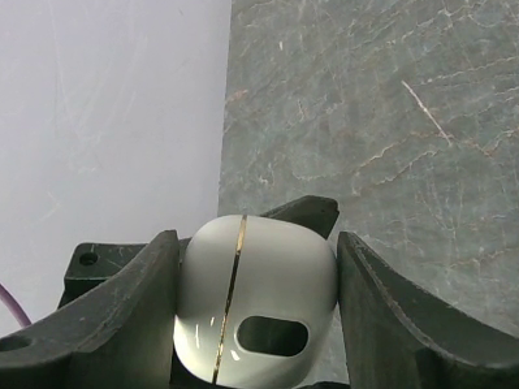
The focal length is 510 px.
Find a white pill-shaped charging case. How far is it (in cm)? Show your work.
Position in the image: (268, 294)
Edges: (242, 388), (268, 219)
Size in pixels = √((268 − 242)² + (388 − 219)²) = 171 px
Physical size ≈ 4.8 cm
Depth = focal length × physical size ÷ size in pixels = 510 × 4.8 ÷ 171 = 14.3 cm
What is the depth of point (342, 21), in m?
0.44
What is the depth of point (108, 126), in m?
0.69
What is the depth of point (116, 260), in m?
0.22
